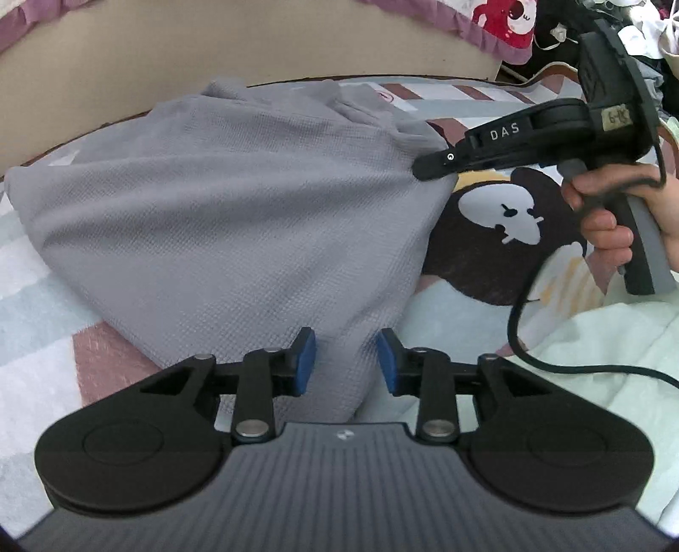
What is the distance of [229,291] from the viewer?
0.154 meters

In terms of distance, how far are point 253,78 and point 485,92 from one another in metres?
0.478

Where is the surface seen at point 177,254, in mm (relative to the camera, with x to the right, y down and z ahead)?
(-92, -10, 156)

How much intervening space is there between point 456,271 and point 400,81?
38.6cm

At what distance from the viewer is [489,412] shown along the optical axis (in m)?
0.073

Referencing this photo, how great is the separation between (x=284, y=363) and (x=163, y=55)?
0.367 metres

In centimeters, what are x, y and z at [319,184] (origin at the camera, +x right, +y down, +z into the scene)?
(-1.7, -5.5, 19.6)

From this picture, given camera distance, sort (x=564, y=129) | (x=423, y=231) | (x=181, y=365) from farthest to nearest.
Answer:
(x=423, y=231) > (x=564, y=129) > (x=181, y=365)

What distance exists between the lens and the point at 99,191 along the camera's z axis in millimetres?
149

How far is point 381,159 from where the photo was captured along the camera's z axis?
237 millimetres

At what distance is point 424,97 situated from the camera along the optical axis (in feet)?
1.363

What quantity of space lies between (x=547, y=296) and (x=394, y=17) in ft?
1.411

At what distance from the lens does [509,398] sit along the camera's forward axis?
69mm

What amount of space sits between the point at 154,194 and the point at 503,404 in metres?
0.194

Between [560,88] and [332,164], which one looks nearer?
[332,164]

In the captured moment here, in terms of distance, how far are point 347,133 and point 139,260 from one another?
0.181 m

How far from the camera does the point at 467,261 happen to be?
22.4 cm

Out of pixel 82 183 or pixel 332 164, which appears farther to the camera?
pixel 332 164

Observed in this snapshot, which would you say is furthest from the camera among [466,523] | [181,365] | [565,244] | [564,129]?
[565,244]

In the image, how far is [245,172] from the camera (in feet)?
0.625

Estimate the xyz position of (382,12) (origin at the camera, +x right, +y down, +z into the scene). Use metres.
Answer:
(0.052, -0.374, 0.342)

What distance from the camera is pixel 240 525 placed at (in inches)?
1.43

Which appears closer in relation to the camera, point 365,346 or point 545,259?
point 365,346
